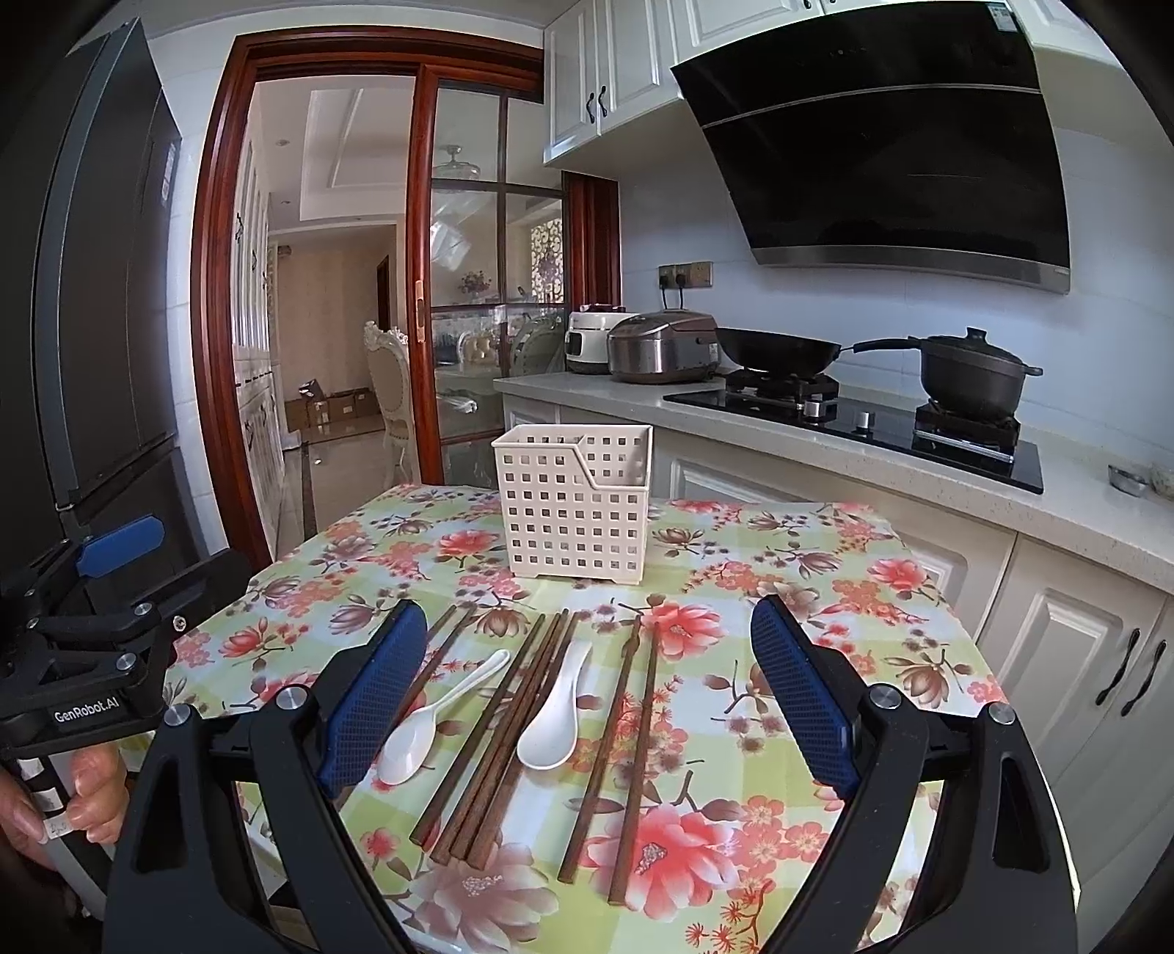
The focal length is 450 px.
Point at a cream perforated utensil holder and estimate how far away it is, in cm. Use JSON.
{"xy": [574, 503], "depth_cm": 43.6}
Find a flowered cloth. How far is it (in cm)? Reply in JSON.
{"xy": [807, 587], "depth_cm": 43.6}
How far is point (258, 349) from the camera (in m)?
2.217
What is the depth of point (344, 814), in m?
0.196
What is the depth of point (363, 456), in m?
3.765
